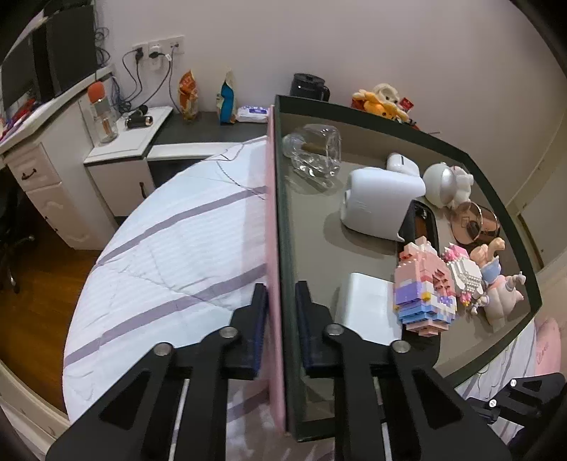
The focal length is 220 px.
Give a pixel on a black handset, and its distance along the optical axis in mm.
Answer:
[421,220], 165 mm

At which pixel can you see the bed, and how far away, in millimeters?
(170, 255), 131 millimeters

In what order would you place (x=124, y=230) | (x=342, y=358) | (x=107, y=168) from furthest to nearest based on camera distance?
(x=107, y=168) > (x=124, y=230) > (x=342, y=358)

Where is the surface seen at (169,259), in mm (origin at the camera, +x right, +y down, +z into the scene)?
(-71, 17, 130)

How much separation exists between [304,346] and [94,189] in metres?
1.01

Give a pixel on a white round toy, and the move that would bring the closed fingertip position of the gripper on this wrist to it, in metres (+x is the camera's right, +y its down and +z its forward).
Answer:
[442,184], offset (0.171, -0.085, 0.045)

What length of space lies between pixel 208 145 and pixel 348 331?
0.77 metres

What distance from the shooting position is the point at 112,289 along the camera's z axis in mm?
110

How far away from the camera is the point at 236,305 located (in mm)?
122

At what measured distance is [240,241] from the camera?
0.15 m

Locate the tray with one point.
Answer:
(271, 248)

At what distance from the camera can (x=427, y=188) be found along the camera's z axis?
191 millimetres

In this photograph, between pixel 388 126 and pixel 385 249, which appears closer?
pixel 385 249

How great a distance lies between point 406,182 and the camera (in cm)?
12.5

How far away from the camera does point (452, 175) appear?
175mm

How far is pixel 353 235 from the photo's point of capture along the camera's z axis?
6.32 inches

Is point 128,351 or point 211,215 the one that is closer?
point 128,351

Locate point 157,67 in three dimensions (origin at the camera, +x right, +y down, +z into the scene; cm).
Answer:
(-51.6, -70.5, 62.2)

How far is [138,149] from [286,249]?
77.7cm

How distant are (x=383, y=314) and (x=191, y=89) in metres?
0.95

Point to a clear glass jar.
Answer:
[315, 149]

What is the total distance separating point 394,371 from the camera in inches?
2.16

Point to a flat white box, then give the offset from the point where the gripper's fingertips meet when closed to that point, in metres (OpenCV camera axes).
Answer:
(371,305), offset (0.051, 0.004, -0.024)
